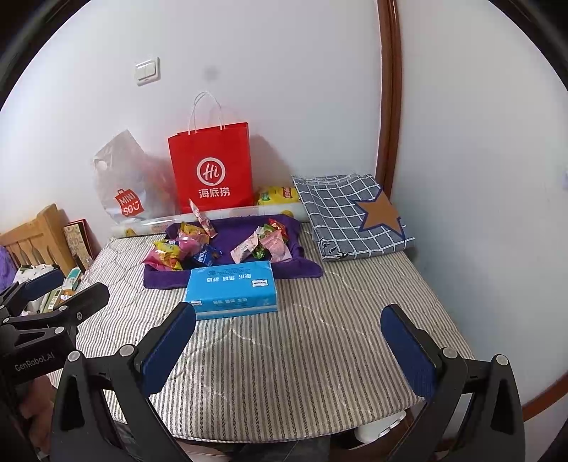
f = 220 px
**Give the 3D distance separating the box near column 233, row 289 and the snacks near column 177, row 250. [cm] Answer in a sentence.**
Measured point to point, the box near column 233, row 289 and the snacks near column 177, row 250 are 16.7 centimetres apart.

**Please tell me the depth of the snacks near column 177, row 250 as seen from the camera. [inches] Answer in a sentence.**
The distance from the camera to the snacks near column 177, row 250 is 16.4 inches.

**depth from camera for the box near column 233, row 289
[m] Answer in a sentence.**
Relative to the camera, the box near column 233, row 289 sits at a depth of 0.348 metres.

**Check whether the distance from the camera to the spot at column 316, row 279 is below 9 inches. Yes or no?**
no

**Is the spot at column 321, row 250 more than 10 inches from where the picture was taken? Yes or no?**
yes

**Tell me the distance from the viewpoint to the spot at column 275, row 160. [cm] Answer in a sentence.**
From the lens, the spot at column 275, row 160 is about 69.4 centimetres away.

